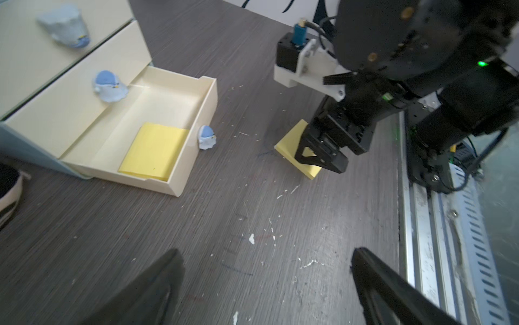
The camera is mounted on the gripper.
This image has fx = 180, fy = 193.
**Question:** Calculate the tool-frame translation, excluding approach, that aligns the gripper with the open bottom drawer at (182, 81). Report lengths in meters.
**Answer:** 0.133 to the left / 0.057 up

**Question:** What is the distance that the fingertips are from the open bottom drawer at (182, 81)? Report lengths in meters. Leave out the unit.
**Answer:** 0.295

